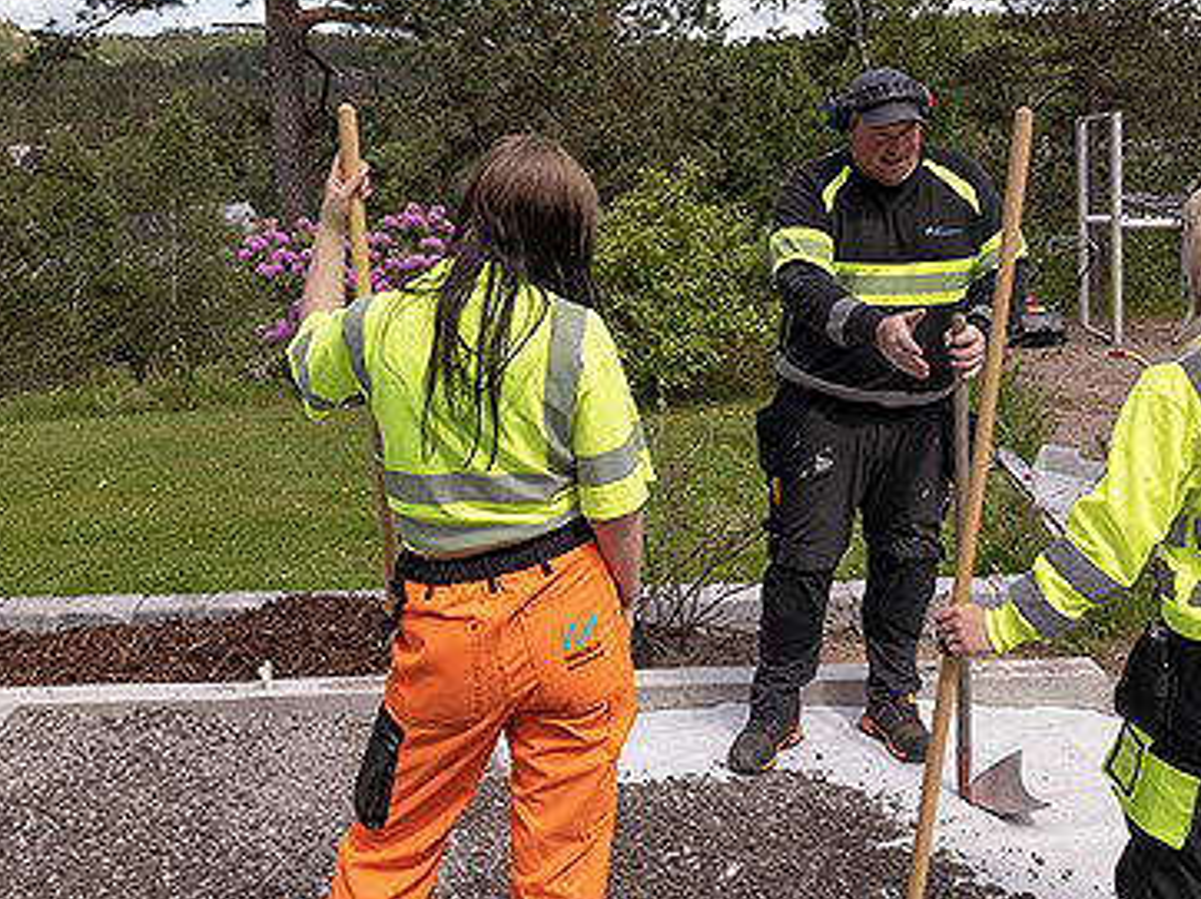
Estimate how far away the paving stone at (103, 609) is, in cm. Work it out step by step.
Edges: (65, 614), (137, 610)
Actual size ≈ 29.7 cm
Apparent size = √((137 − 65)² + (614 − 610)²) = 72 px
Focal length ≈ 1400 px
Depth = focal length × actual size / apparent size = 1400 × 29.7 / 72 = 577.5 cm
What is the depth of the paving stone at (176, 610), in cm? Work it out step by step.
Edges: (134, 613), (209, 609)
Actual size ≈ 30.6 cm
Apparent size = √((209 − 134)² + (613 − 609)²) = 75 px
Depth = focal length × actual size / apparent size = 1400 × 30.6 / 75 = 571.2 cm
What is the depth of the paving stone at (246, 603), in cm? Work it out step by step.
Edges: (208, 608), (284, 594)
Actual size ≈ 31.7 cm
Apparent size = √((284 − 208)² + (608 − 594)²) = 77 px
Depth = focal length × actual size / apparent size = 1400 × 31.7 / 77 = 576.4 cm
